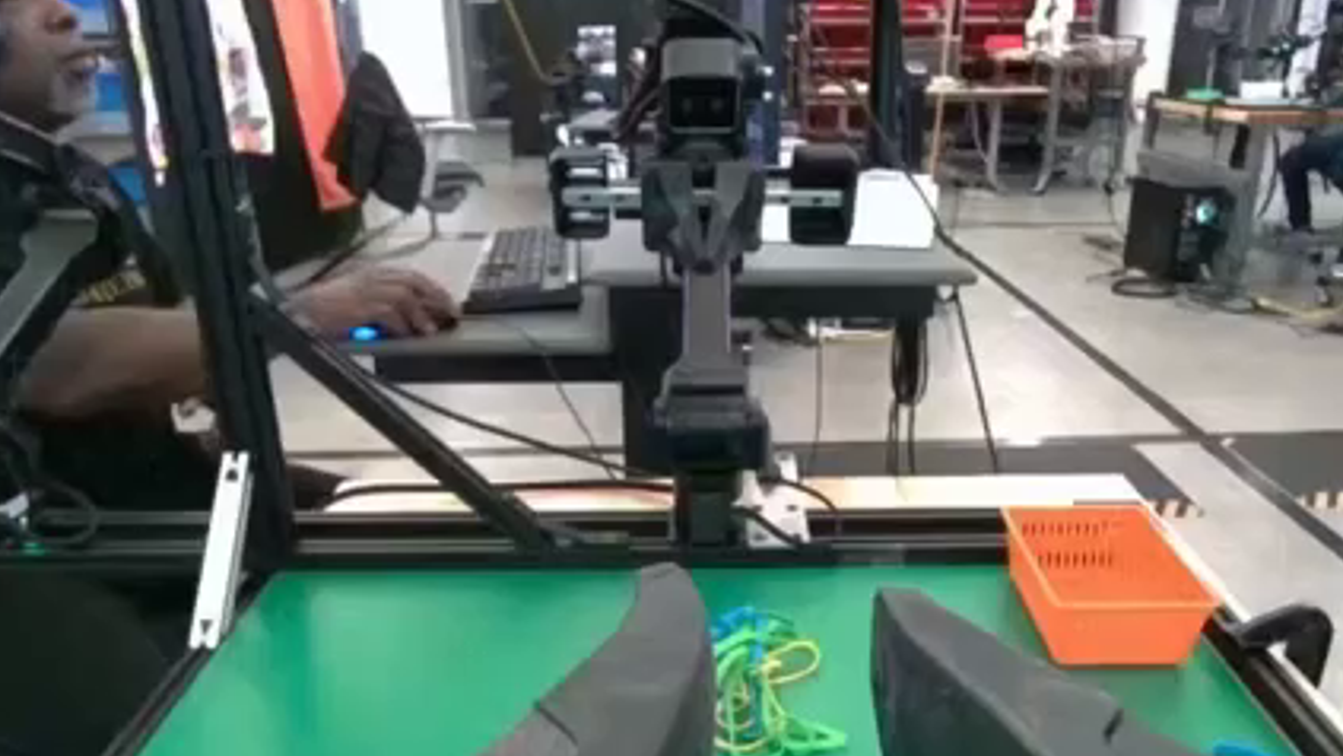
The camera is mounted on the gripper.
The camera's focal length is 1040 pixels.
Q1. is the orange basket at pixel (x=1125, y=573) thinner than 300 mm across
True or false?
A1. true

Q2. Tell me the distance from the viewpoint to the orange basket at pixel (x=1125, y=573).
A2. 31.4 in or so.

